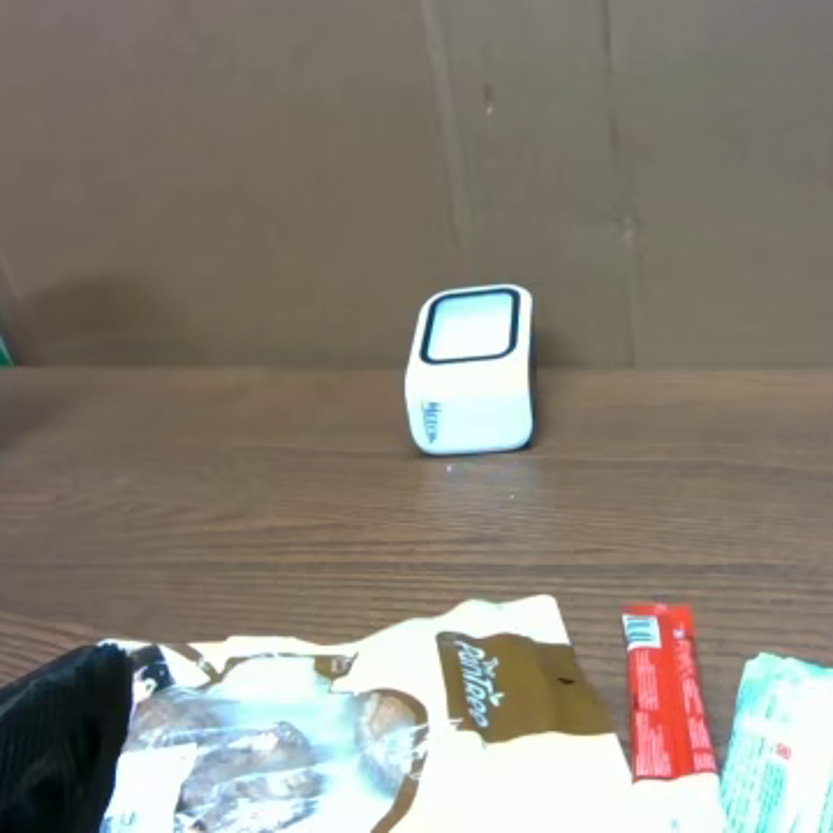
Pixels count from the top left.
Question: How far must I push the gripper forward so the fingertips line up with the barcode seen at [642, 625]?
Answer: 20.5 cm.

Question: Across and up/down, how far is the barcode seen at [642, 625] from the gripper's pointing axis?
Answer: 6.8 cm right, then 16.3 cm down.

